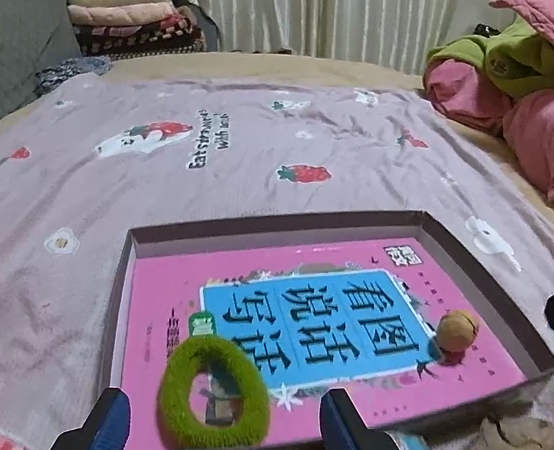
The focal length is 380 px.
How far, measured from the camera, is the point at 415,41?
2.669m

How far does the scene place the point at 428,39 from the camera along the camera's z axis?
266.9cm

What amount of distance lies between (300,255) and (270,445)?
0.214 metres

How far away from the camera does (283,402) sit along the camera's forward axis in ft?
0.706

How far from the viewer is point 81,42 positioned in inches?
62.23

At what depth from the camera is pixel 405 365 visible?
9.69 inches

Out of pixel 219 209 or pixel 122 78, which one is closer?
pixel 219 209

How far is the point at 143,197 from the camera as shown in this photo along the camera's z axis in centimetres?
43.5

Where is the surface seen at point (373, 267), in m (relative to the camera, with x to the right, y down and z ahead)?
(0.090, 0.037, 0.350)

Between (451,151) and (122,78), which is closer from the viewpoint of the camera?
(451,151)

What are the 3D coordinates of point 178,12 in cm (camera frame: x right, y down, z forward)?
(-47.0, -114.8, 176.6)

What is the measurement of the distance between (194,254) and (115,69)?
4.269ft

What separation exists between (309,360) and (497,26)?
360.4 centimetres

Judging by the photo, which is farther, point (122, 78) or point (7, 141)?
point (122, 78)

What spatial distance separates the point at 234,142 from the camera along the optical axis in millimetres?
591

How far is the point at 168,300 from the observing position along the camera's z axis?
293 millimetres

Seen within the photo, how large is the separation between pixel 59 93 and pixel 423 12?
2.781m

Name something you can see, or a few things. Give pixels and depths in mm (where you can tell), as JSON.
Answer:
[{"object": "shallow grey box", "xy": [540, 350], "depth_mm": 230}, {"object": "walnut", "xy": [457, 332], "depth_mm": 243}, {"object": "green fuzzy hair ring", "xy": [212, 401]}, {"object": "pink book", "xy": [471, 371], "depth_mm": 239}]
